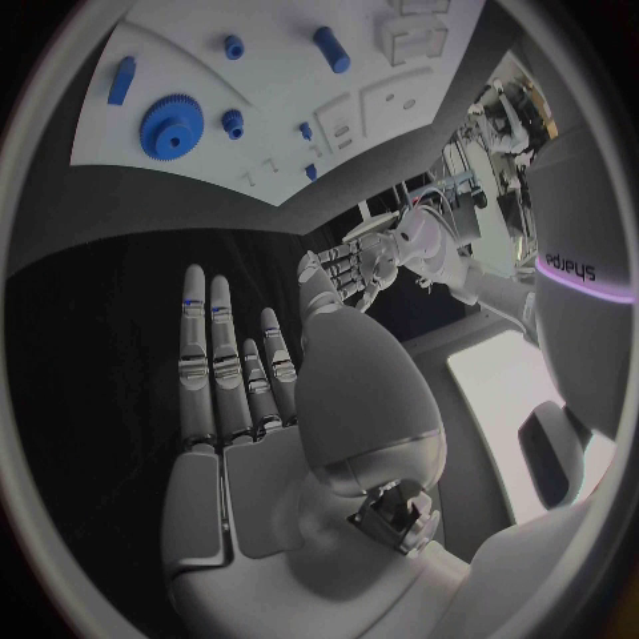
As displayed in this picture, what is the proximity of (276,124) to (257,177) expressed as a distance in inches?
3.89

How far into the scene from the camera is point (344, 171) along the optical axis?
14.83 inches

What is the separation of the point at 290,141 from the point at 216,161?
0.108 meters

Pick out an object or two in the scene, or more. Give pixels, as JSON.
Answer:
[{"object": "gear", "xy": [169, 127]}, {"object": "board", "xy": [280, 100]}]

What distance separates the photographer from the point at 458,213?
3.668 feet

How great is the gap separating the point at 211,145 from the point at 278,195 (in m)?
0.211

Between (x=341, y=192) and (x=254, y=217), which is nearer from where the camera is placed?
(x=254, y=217)

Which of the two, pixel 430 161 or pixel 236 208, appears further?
pixel 430 161

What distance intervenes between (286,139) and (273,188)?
11.7 centimetres

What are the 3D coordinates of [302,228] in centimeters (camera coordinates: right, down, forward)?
(-5.2, -29.2, 68.9)

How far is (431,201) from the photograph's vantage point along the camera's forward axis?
1254 mm

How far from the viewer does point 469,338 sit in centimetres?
212.4

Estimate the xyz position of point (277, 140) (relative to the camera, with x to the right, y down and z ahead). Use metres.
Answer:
(-0.053, -0.196, 0.196)

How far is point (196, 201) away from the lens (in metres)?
0.223

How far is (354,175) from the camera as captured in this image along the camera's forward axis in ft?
1.371

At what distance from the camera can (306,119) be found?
17.8 cm

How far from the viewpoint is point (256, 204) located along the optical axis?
1.139 ft

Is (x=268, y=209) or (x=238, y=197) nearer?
(x=238, y=197)
